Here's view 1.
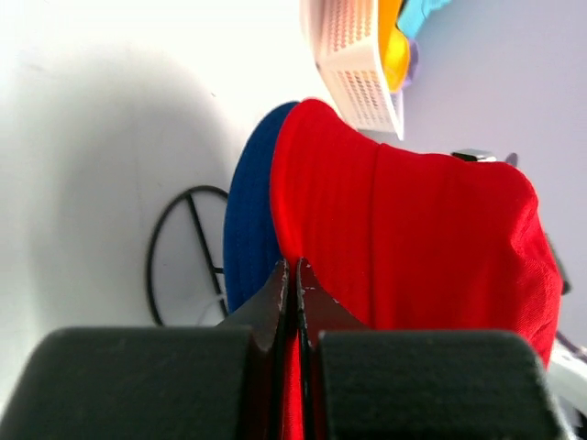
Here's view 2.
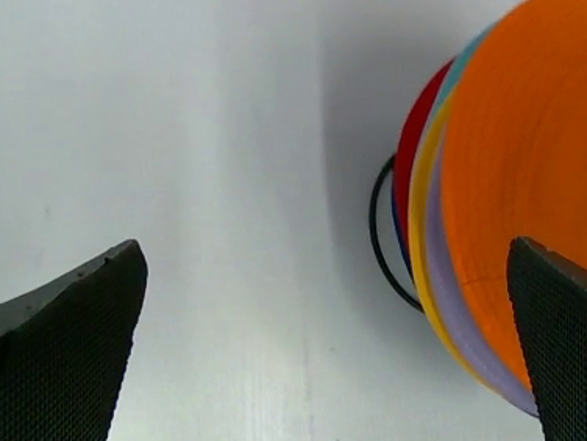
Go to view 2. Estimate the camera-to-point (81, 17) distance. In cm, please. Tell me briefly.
About 37.9 centimeters from the camera.
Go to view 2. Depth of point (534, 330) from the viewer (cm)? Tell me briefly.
Approximately 12.9 centimeters.
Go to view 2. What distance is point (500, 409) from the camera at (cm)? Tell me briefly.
The depth is 45.6 centimeters.
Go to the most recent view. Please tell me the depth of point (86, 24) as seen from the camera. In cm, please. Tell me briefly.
Depth: 37.9 centimeters.
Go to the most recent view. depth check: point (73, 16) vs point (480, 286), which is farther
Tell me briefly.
Point (73, 16), it's more distant.
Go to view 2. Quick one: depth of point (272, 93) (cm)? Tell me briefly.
42.9 centimeters from the camera.
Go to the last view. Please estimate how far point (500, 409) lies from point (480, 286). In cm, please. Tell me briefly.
The distance is about 21.1 centimeters.
